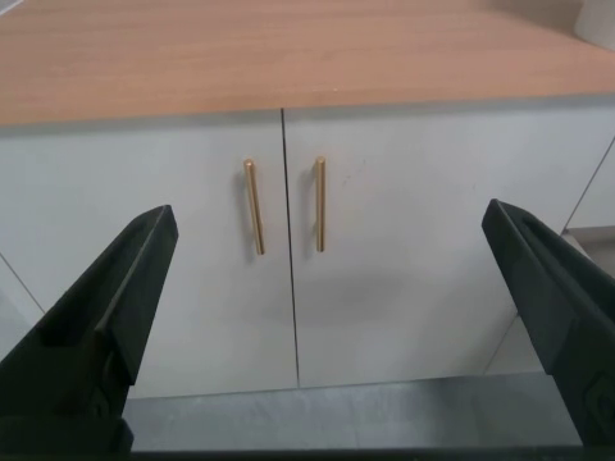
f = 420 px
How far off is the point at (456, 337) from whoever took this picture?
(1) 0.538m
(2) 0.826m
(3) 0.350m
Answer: (2) 0.826m
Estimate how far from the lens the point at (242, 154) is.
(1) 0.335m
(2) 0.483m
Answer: (2) 0.483m
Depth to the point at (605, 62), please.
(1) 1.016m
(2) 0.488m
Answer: (2) 0.488m
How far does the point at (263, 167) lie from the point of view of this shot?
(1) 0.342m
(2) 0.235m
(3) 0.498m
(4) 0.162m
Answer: (3) 0.498m
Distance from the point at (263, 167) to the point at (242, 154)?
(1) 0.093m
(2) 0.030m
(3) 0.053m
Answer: (2) 0.030m
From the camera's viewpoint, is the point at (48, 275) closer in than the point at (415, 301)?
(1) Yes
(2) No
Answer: (1) Yes
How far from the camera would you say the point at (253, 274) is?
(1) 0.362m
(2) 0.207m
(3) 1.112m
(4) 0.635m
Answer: (4) 0.635m
